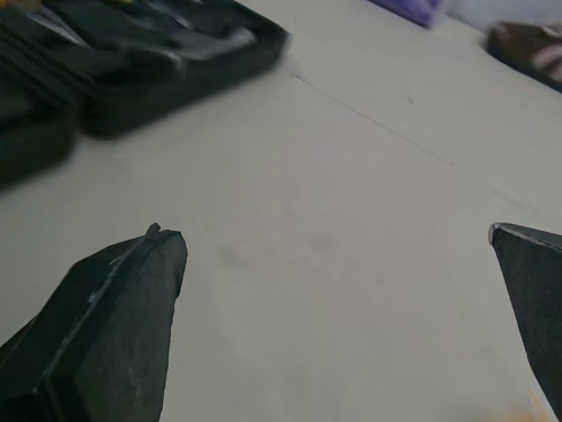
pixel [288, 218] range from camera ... 0.231 m.
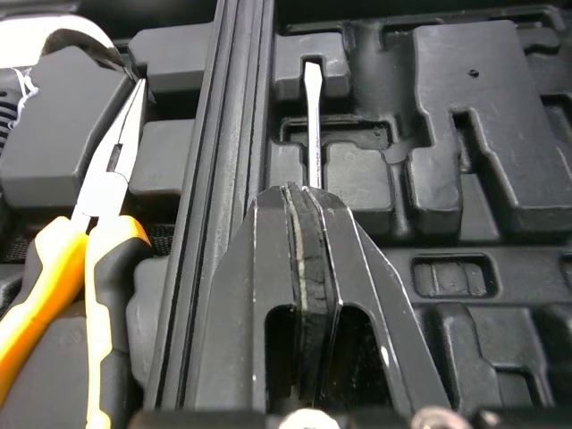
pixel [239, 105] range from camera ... 0.133 m.
